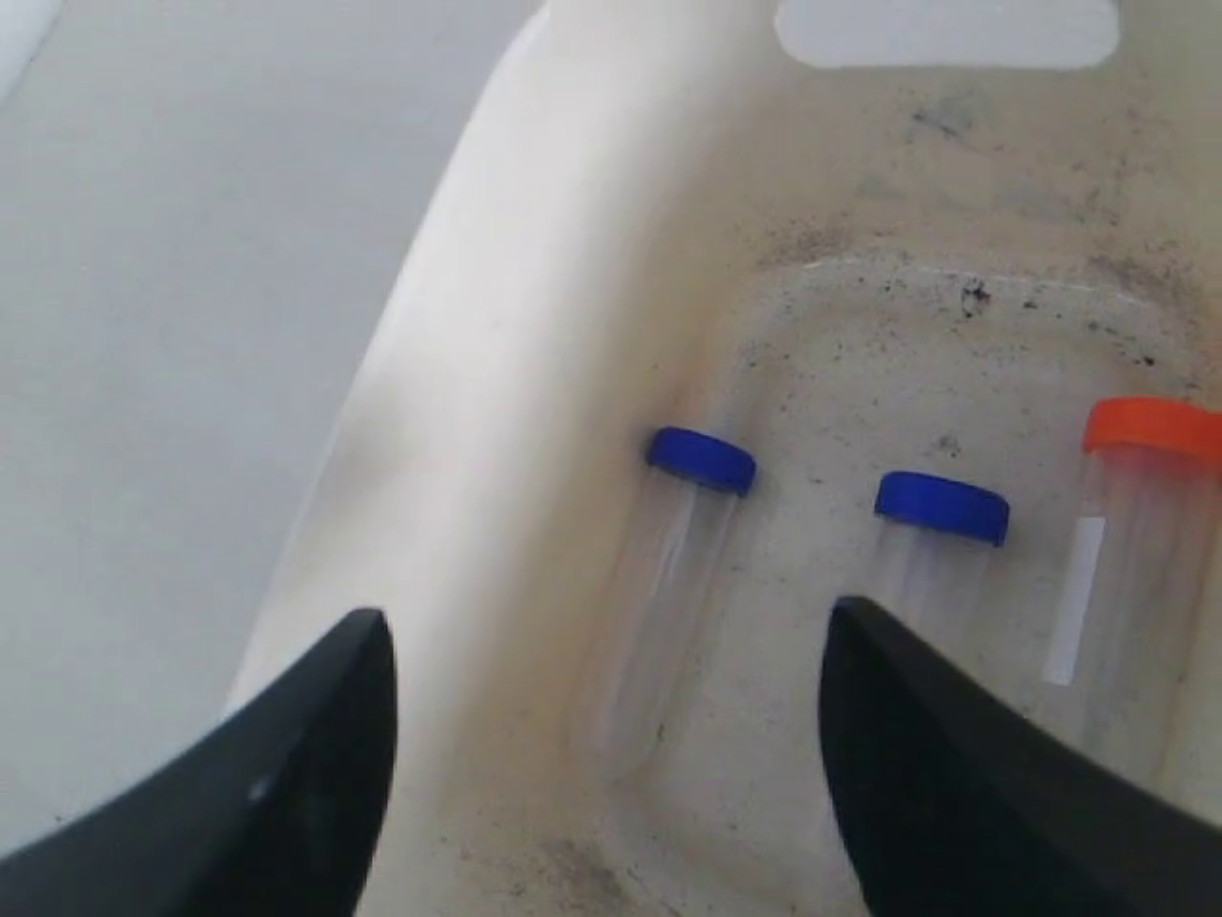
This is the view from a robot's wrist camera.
Input: In a horizontally flipped copy of this photo, is the blue cap at x=913, y=497 to the right or left of the orange cap at x=1169, y=425?
1: left 2: right
Output: 2: right
Input: If the orange cap at x=1169, y=425 tows the blue cap at x=913, y=497 behind it, which way is the pair heading in the image, left or right?
1: left 2: right
Output: 2: right
